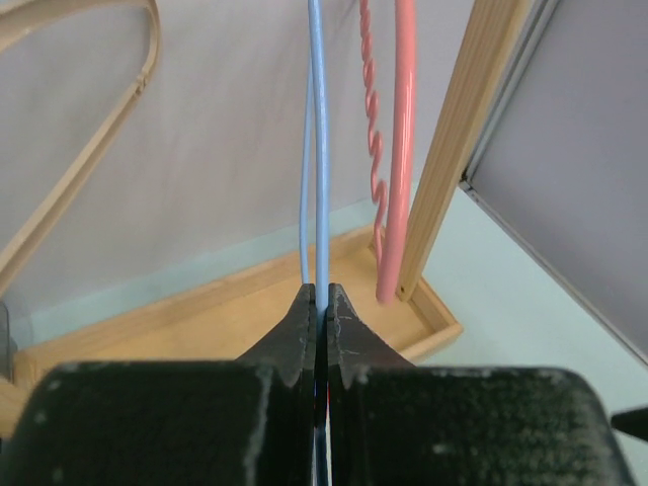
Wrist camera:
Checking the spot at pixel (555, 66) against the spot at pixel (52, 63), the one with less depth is the spot at pixel (52, 63).
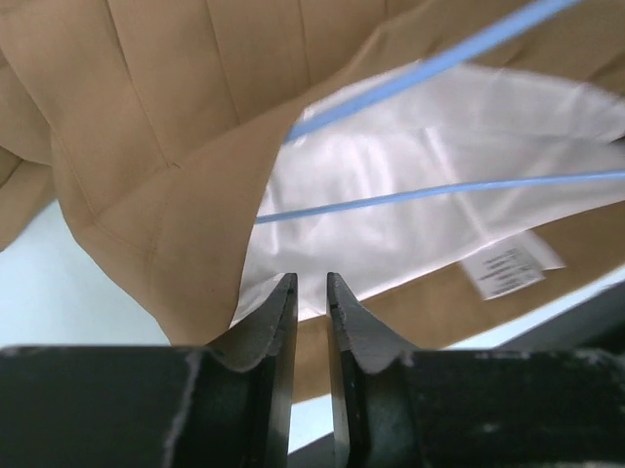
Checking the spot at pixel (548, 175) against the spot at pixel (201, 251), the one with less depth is the spot at pixel (201, 251).
